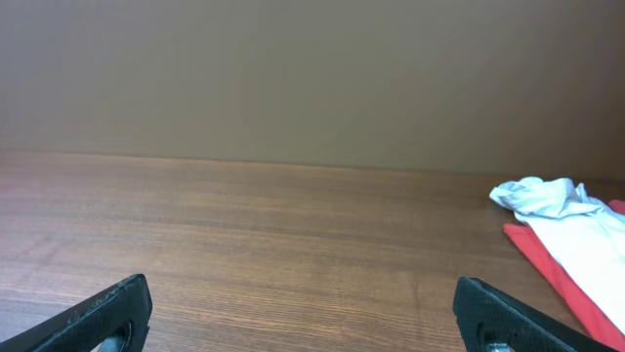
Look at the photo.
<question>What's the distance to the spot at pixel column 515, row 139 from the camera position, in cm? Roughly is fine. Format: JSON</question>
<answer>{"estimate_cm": 57}</answer>
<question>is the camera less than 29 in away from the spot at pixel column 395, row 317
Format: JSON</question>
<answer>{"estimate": true}</answer>
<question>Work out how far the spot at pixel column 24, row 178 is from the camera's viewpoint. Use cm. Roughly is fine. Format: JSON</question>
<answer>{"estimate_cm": 58}</answer>
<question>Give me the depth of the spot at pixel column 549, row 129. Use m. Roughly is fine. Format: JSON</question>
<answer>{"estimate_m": 0.55}</answer>
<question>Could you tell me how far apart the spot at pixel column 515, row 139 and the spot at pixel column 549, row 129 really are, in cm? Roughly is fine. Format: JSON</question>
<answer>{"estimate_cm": 6}</answer>
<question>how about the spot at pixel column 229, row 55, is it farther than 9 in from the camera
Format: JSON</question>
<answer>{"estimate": true}</answer>
